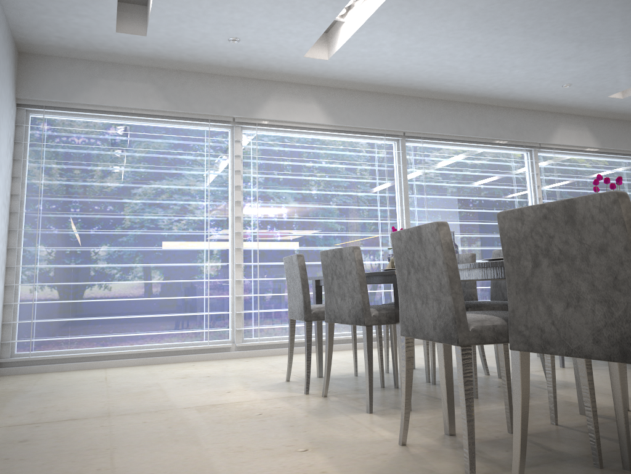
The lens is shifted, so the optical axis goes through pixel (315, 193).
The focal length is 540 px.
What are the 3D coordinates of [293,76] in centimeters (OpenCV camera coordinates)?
(-20, -109, 507)

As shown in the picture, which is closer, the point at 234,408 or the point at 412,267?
the point at 412,267

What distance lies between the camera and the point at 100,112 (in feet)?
15.1

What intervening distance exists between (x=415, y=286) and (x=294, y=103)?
3548 mm

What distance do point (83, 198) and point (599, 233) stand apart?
417 centimetres

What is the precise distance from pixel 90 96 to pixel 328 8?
213 centimetres

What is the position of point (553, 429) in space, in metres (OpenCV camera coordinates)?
(0.91, 0.91, 2.10)

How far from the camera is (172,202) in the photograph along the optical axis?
478 centimetres

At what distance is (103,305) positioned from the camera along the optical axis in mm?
4441

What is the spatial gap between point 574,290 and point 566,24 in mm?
3517

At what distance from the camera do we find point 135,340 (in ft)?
14.7

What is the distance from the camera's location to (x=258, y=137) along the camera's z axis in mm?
5168

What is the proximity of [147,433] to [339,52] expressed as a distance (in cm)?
331

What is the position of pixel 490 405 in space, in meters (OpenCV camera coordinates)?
(0.81, 0.99, 2.54)

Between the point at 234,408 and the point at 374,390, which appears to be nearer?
the point at 234,408

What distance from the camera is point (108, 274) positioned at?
449cm

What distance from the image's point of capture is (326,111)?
208 inches

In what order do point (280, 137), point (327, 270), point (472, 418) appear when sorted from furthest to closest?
point (280, 137) → point (327, 270) → point (472, 418)

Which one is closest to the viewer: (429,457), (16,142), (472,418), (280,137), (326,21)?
(472,418)

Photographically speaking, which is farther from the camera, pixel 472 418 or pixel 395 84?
pixel 395 84

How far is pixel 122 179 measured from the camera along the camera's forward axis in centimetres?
466

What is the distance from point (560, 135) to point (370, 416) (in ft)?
16.4

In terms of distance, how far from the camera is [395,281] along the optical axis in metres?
2.58
